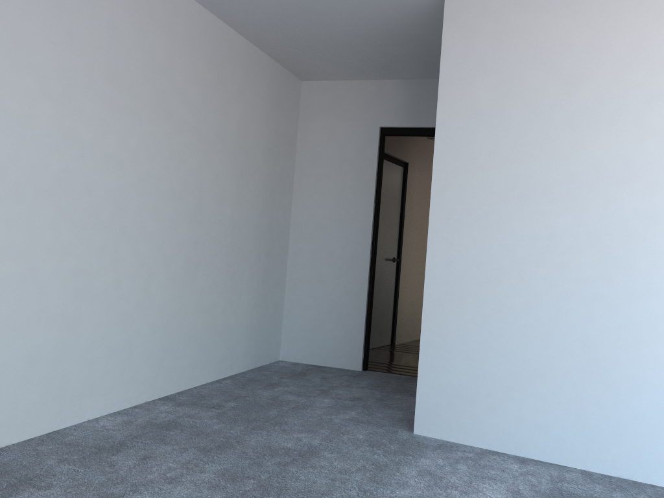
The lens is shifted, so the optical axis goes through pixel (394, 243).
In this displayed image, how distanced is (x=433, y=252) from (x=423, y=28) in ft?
5.20

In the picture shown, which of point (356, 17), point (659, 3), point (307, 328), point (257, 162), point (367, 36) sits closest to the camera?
point (659, 3)

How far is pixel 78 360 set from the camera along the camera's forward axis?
290 centimetres

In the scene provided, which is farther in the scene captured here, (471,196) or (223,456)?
(471,196)

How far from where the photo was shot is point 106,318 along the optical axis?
306cm

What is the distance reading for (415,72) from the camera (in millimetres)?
4655

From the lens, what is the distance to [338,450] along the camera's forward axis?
2.81 m

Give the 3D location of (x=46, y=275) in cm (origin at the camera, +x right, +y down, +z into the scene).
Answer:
(-164, 15, 269)

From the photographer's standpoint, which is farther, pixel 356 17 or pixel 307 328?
pixel 307 328

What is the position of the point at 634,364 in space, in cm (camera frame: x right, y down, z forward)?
(115, 58, 273)

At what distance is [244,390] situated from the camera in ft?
12.7

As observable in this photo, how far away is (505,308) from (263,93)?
2673 mm

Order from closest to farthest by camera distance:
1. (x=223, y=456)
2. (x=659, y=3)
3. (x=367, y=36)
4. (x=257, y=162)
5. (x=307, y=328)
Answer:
1. (x=223, y=456)
2. (x=659, y=3)
3. (x=367, y=36)
4. (x=257, y=162)
5. (x=307, y=328)

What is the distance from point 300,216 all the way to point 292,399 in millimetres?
1847

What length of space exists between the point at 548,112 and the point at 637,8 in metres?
0.64

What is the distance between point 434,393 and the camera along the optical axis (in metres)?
3.14

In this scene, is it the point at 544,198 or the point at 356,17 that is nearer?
the point at 544,198

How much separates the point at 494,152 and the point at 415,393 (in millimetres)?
1948

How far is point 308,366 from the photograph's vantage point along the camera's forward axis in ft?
15.9

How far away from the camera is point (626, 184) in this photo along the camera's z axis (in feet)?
9.15

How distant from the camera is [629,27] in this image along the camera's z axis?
2.83m

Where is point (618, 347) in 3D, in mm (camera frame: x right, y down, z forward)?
(1085, 506, 2762)

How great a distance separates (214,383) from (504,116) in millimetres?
2662
